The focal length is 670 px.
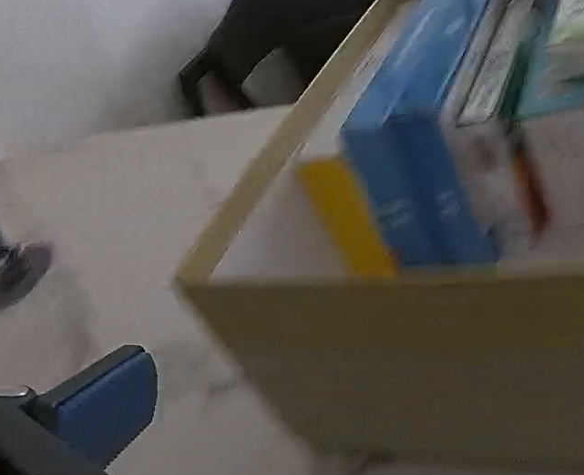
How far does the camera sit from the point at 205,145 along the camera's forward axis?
0.637m

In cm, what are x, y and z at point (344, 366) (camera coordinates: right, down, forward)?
(1.9, 4.8, 25.2)

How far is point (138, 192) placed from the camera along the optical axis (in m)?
0.627

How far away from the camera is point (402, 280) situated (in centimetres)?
20.7

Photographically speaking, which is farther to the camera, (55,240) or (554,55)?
(55,240)

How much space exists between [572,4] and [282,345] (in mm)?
235

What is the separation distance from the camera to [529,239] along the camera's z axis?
0.350m

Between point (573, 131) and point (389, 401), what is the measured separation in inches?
6.28

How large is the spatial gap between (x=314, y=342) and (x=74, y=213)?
47.2cm

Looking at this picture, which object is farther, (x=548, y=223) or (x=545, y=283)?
(x=548, y=223)

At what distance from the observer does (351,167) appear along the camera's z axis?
0.324 m

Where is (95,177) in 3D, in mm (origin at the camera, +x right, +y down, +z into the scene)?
(-209, -61, 705)

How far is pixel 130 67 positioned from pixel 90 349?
761 millimetres

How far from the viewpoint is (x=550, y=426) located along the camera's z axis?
231mm

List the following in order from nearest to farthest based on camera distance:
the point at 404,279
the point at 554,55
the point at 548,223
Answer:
the point at 404,279 → the point at 554,55 → the point at 548,223

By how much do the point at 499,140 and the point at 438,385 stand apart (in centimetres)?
13.4

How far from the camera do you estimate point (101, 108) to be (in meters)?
1.075

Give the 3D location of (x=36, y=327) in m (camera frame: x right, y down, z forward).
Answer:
(-0.205, 0.073, 0.521)

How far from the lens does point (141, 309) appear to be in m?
0.474

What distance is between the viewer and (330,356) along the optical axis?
0.252 metres

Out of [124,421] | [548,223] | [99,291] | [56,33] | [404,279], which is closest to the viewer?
[124,421]

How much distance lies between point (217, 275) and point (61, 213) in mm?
442

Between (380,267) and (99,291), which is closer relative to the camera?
(380,267)
